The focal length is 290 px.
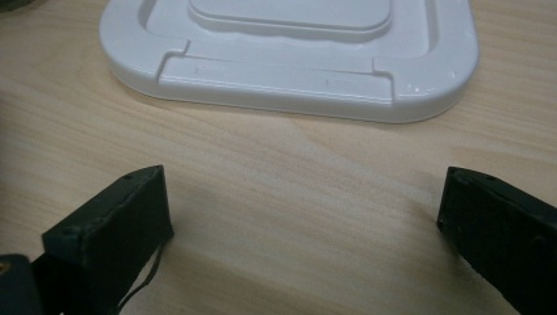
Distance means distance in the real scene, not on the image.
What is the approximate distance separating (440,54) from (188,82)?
104 millimetres

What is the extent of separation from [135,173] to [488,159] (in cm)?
12.3

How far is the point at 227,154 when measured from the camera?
11.1 centimetres

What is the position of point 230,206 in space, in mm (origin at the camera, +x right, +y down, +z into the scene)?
(-17, 17, 101)

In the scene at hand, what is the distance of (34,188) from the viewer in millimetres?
104

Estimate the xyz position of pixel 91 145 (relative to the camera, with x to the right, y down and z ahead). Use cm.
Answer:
(-7.4, -0.5, 11.3)

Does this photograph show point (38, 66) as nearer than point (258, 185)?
No

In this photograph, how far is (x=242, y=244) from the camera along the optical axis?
9.5 cm

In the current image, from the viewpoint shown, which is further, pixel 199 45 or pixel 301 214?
pixel 199 45

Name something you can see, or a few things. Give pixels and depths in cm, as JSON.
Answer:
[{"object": "white lid", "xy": [289, 66], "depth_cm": 11.7}]

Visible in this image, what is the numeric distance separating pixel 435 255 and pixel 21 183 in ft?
0.490

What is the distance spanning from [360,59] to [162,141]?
90mm

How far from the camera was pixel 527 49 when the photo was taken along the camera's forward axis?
13.6 cm

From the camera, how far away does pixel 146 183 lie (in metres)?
0.071

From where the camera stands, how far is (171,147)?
0.367ft

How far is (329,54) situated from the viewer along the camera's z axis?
5.01 inches

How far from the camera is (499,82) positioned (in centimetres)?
12.7
